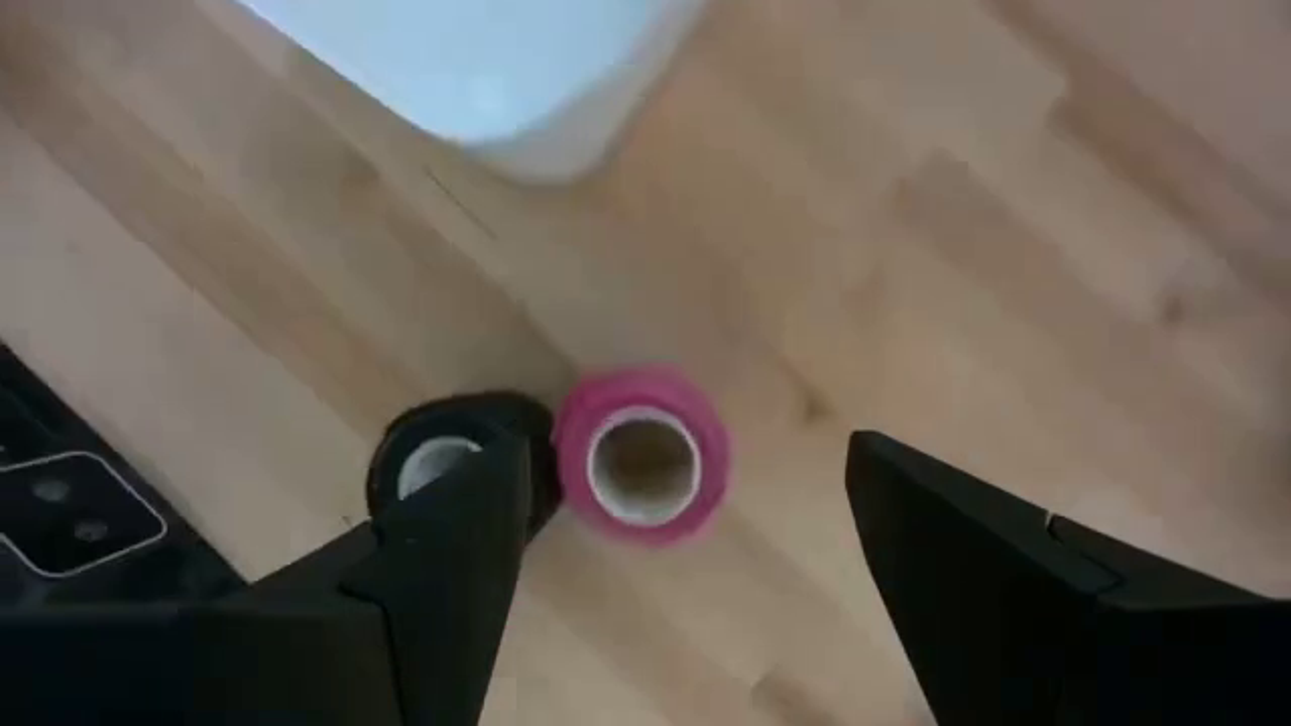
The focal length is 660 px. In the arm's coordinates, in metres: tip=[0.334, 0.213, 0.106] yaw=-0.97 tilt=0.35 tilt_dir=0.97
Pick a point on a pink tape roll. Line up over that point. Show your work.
Pink tape roll: pixel (642, 454)
Where the gripper would land: (715, 420)
Error right in the picture ≈ -0.025 m
Error up in the picture ≈ -0.017 m
Picture right, in the arm's axes = (cos(yaw), sin(yaw)) = (cos(-0.97), sin(-0.97)) = (0.565, -0.825)
Picture up, in the arm's axes = (-sin(yaw), cos(yaw)) = (0.825, 0.565)
Move = error right × picture right + error up × picture up = -0.025 × (0.565, -0.825) + (-0.017) × (0.825, 0.565) = (-0.028, 0.011) m
New position = tip + move = (0.334, 0.213) + (-0.028, 0.011) = (0.306, 0.224) m
Distance to move = √((-0.028)² + 0.011²) = 0.030 m
Already lined up (within 0.02 m)? 0.030 ≥ 0.02, so no
